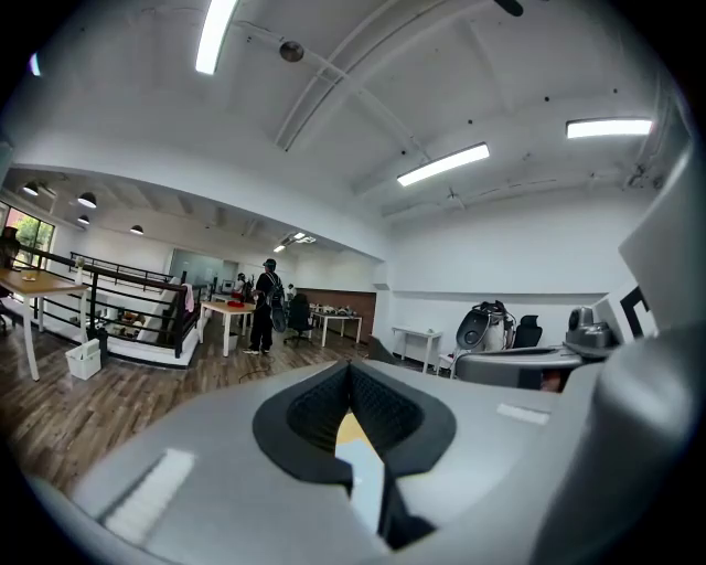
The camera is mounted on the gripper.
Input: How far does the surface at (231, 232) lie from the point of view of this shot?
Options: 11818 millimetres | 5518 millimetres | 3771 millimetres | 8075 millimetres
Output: 5518 millimetres
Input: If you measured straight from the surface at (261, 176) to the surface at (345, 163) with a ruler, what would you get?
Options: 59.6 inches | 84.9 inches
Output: 59.6 inches
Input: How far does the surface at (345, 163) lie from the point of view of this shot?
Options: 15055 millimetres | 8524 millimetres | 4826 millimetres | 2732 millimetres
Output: 2732 millimetres
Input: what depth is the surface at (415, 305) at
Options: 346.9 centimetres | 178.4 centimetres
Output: 346.9 centimetres
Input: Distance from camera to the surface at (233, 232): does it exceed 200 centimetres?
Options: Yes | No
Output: Yes
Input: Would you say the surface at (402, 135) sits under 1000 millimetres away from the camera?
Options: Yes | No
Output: No
